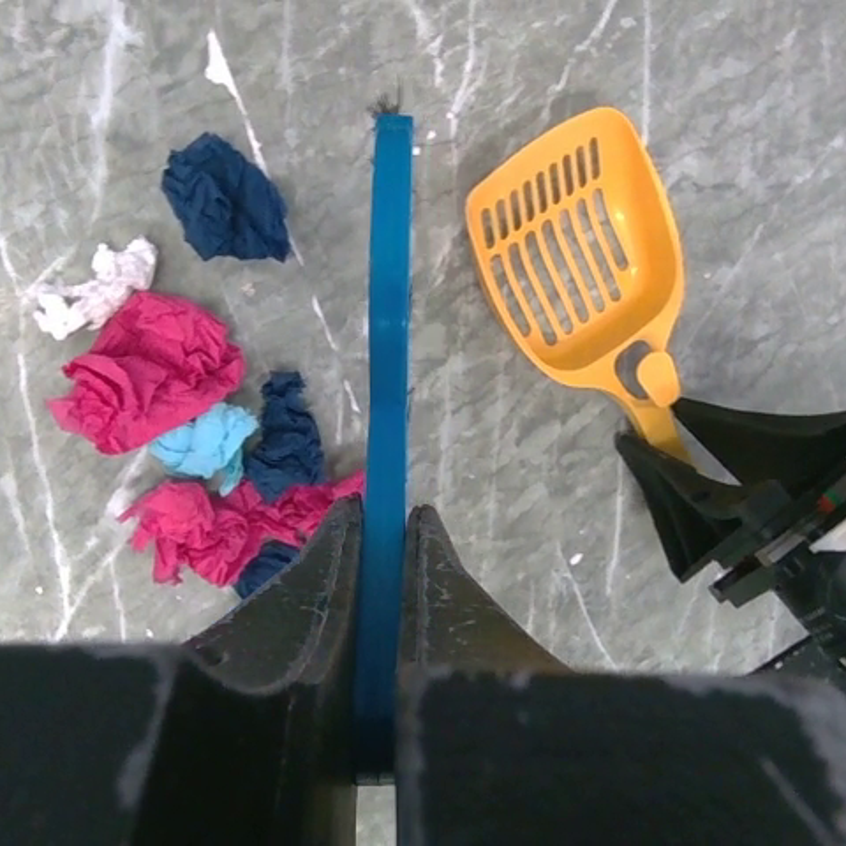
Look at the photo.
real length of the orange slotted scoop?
16.1 cm
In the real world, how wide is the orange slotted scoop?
9.3 cm
